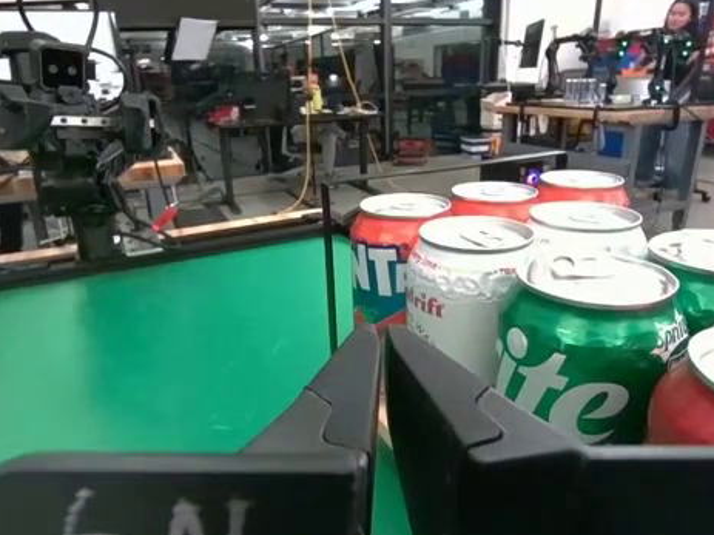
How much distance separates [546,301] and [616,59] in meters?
3.331

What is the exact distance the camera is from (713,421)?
0.388ft

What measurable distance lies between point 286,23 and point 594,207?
4.026 meters

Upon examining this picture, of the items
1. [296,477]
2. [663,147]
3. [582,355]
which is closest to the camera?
[296,477]

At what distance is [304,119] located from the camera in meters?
3.752

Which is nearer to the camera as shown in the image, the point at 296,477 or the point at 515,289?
the point at 296,477

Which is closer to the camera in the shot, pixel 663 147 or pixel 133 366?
pixel 133 366

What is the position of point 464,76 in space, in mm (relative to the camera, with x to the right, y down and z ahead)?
(944, -1680, 4401)

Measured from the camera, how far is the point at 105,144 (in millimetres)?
589

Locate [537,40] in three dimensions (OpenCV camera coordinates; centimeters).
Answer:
(117.6, -148.0, 327.4)

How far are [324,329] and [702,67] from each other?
322.6cm

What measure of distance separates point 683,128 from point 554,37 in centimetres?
99.4

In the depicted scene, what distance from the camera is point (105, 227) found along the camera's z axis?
65.5 cm

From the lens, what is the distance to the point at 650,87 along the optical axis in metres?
2.799

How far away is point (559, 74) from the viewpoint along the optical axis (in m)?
3.155

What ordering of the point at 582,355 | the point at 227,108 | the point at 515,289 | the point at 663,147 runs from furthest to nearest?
the point at 227,108 > the point at 663,147 > the point at 515,289 > the point at 582,355

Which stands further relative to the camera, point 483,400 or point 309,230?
point 309,230

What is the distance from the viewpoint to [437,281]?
0.744ft

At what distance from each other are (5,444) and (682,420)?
37.4cm

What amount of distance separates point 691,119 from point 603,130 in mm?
441

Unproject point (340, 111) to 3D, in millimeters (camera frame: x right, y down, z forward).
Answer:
(-133, -1195, 3828)

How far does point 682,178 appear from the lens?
2.974 m

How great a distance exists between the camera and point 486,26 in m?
4.308
